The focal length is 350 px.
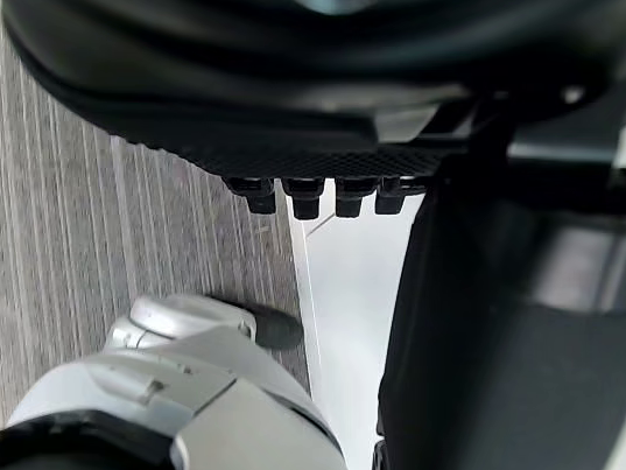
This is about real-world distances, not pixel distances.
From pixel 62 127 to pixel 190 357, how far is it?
57.2 centimetres

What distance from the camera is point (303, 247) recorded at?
57.7 centimetres

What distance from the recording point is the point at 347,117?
52 millimetres

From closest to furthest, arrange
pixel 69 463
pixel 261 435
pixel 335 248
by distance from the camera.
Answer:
pixel 69 463 < pixel 261 435 < pixel 335 248

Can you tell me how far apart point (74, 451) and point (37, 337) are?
54.1 cm

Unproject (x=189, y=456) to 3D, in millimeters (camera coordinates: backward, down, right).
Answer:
(-71, 48, -26)

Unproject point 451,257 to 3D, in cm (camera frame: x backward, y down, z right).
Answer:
(-5.0, 0.3, 2.0)

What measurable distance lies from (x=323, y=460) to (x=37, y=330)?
1.816 feet

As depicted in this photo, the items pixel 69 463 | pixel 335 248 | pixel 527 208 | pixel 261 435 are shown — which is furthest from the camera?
pixel 335 248

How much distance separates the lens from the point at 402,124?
53 mm

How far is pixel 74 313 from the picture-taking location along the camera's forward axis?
49.9cm

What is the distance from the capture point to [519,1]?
39 mm

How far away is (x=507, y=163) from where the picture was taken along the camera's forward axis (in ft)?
0.15

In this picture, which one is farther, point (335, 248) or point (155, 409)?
point (335, 248)

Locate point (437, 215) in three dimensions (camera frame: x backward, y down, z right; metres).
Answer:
(-0.054, -0.003, 0.020)

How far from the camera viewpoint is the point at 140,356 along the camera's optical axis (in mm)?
107

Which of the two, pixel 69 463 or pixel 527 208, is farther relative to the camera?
pixel 69 463

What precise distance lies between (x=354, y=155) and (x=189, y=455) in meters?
0.07

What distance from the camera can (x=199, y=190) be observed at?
587 mm

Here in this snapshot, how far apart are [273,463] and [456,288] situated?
0.07 m

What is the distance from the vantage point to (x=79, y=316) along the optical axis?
500mm

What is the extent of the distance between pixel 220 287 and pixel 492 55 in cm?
56.4
